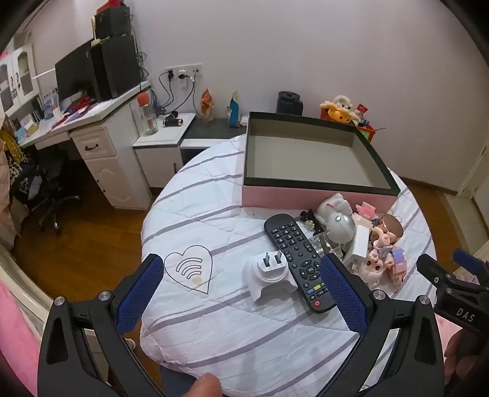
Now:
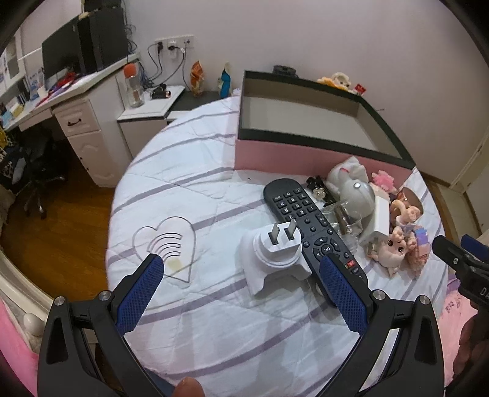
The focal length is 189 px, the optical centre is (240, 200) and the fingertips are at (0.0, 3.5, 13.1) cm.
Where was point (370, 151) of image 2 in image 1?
[355, 186]
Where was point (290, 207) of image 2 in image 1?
[284, 237]
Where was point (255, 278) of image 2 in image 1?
[255, 290]
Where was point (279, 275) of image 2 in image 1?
[275, 288]
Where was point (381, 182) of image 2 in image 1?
[363, 212]
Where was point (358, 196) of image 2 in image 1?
[339, 227]
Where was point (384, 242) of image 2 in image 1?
[363, 262]
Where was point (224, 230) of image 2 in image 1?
[233, 256]
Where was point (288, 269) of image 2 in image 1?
[279, 284]
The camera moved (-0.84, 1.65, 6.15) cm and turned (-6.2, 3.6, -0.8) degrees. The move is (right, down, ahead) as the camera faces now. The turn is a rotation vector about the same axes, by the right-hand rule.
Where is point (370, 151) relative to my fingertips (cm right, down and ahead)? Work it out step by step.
Match in image 1: (355, 186)
Lens distortion: too large to triangulate
Estimated depth: about 19.1 cm
Right of the camera: about 16.5 cm
Down from the camera: about -6.2 cm
Offset = (right, down, depth) - fingertips = (16.5, -6.2, 19.1) - (0.0, 3.5, 13.1) = (16.5, -9.7, 6.0) cm
Would the fingertips close on that exact spot? no
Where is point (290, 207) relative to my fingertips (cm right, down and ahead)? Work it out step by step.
Match in image 1: (284, 237)
Lens distortion: small
Without the rotation = (284, 237) rotated by (6.2, -3.6, 0.8) degrees = (271, 216)
Disparity in x = 271 - 290 = -19 px
Pixels from centre = 271 - 240 = 31 px
Depth = (focal length * move right - pixels from centre * move ahead) / disparity = (189 * (-0.84) - 31 * 6.15) / (-19) = (-158.76 - 190.65) / (-19) = -349.41 / (-19) = 18.4 cm
Right of the camera: about 5.0 cm
Down from the camera: about 0.6 cm
Offset = (right, down, depth) - fingertips = (5.0, 0.6, 18.4) - (0.0, 3.5, 13.1) = (5.0, -2.9, 5.3) cm
Would the fingertips close on that exact spot? no
